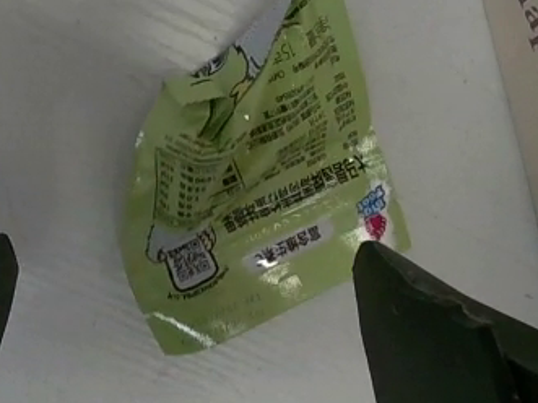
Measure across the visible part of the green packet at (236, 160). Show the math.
Actual size ~ 7.8 cm
Endpoints: (131, 189), (371, 124)
Size in pixels = sqrt((371 - 131)**2 + (189 - 124)**2) = 249 px
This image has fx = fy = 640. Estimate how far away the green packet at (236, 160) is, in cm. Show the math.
Depth = focal length * actual size / size in pixels = 640 * 7.8 / 249 = 20.0 cm
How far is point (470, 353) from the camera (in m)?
0.087
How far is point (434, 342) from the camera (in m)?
0.101
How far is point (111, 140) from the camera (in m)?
0.189
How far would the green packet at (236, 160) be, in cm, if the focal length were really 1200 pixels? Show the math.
Depth = focal length * actual size / size in pixels = 1200 * 7.8 / 249 = 37.6 cm
